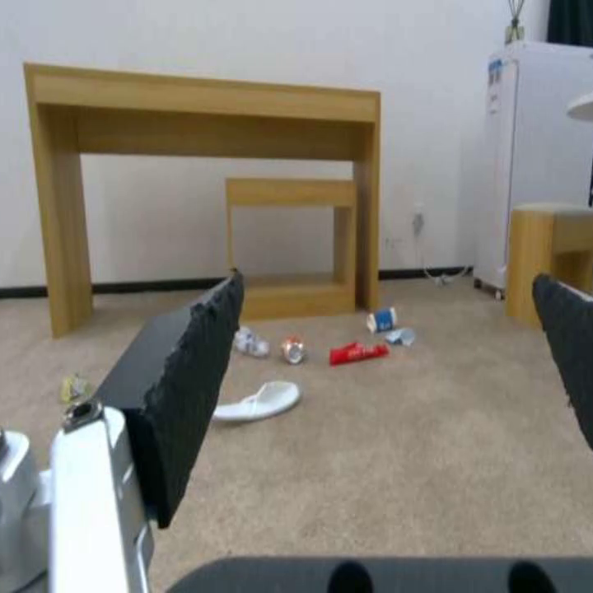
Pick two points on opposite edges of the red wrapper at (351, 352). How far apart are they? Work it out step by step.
Physical size ≈ 21.8 cm
Endpoints: (329, 357), (387, 346)
Apparent size = √((387 - 329)² + (357 - 346)²) = 59 px
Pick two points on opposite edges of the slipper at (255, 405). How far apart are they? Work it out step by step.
Physical size ≈ 22.1 cm
Endpoints: (221, 420), (297, 387)
Apparent size = √((297 - 221)² + (420 - 387)²) = 83 px
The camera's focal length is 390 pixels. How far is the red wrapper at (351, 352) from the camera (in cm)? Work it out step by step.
Depth = focal length · physical size / apparent size = 390 · 21.8 / 59 = 144.1 cm
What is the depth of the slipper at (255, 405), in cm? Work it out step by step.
Depth = focal length · physical size / apparent size = 390 · 22.1 / 83 = 103.8 cm
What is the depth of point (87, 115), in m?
1.705
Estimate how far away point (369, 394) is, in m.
1.189
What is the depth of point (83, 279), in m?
1.787
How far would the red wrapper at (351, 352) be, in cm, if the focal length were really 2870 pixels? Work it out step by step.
Depth = focal length · physical size / apparent size = 2870 · 21.8 / 59 = 1060.4 cm
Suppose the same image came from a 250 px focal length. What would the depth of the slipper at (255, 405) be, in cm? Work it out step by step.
Depth = focal length · physical size / apparent size = 250 · 22.1 / 83 = 66.6 cm
